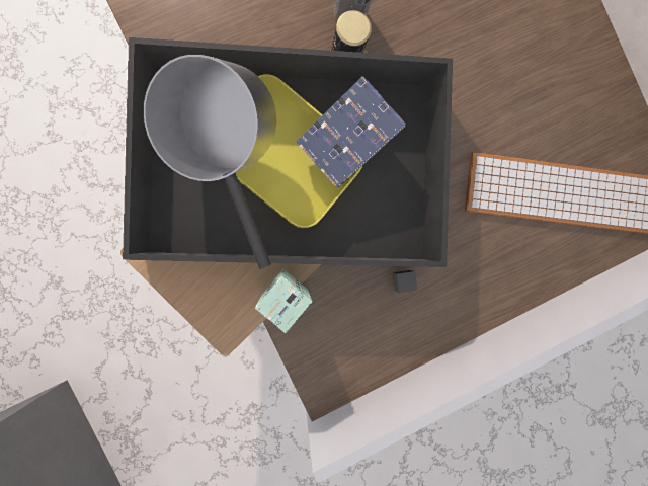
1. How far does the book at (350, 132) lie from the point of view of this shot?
83.0 centimeters
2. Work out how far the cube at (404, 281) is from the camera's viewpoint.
90.3 centimeters
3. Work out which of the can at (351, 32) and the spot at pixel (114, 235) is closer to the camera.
The can at (351, 32)
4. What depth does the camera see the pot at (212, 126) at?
82.0 centimeters
